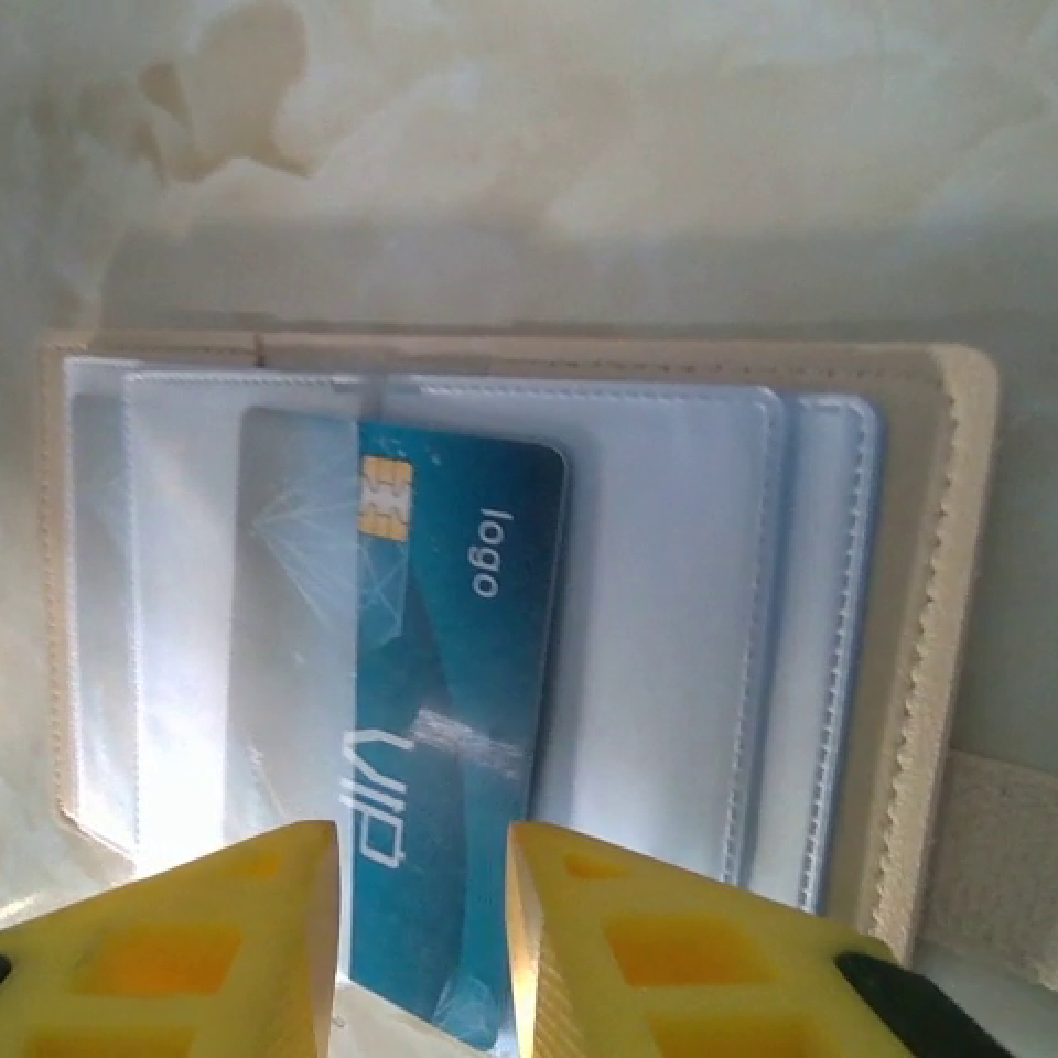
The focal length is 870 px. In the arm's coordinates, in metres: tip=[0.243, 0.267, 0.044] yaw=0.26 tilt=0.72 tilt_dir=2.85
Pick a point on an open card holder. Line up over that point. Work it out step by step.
Open card holder: at (662, 662)
Where the gripper would land: (536, 795)
Gap right in the picture ≈ 0.014 m
Gap up in the picture ≈ 0.018 m
Picture right, in the arm's axes = (cos(yaw), sin(yaw)) = (cos(0.26), sin(0.26)) = (0.966, 0.257)
Picture up, in the arm's axes = (-sin(yaw), cos(yaw)) = (-0.257, 0.966)
Move = gap right * picture right + gap up * picture up = 0.014 * (0.966, 0.257) + 0.018 * (-0.257, 0.966) = (0.009, 0.021) m
Goal = tip + move = (0.243, 0.267) + (0.009, 0.021) = (0.252, 0.288) m
Length of the move = sqrt(0.009^2 + 0.021^2) = 0.023 m
Lined up before the move (within 0.02 m)? 0.023 >= 0.02, so no
